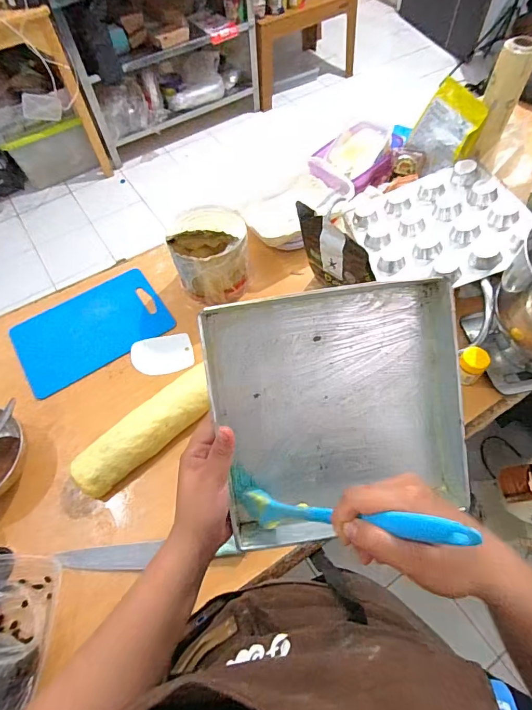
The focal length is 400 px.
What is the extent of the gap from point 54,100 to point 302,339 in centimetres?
212.9

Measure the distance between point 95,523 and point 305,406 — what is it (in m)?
0.450

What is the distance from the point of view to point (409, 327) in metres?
0.396

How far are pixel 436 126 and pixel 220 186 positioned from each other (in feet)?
6.058

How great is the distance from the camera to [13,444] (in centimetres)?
67.7

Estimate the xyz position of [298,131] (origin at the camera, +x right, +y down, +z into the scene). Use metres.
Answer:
(0.211, -1.416, 2.509)

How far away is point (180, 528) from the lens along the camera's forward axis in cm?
35.3

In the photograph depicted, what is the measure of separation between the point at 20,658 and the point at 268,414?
0.465 m

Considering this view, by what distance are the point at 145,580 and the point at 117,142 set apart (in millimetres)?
2284

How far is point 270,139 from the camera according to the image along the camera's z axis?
249.5cm

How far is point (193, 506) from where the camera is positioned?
0.354 meters

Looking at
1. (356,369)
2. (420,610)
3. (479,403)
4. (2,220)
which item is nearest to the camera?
(356,369)

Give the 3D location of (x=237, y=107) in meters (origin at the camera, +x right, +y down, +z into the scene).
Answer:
(-0.164, -1.453, 2.332)

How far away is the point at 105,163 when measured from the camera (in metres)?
2.115

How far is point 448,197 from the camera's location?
0.828 metres

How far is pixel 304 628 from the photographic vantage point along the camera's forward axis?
30.4 centimetres

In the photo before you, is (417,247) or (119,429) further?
(417,247)

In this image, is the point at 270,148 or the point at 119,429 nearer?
the point at 119,429

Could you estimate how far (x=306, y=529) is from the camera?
398 mm

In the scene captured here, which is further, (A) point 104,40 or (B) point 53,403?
(A) point 104,40

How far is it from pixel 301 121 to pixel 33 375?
236.7cm

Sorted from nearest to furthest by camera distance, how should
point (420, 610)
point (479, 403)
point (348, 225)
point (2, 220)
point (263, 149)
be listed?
point (420, 610) → point (479, 403) → point (348, 225) → point (2, 220) → point (263, 149)

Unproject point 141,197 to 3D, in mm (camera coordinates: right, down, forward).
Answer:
(-689, -871, 2202)
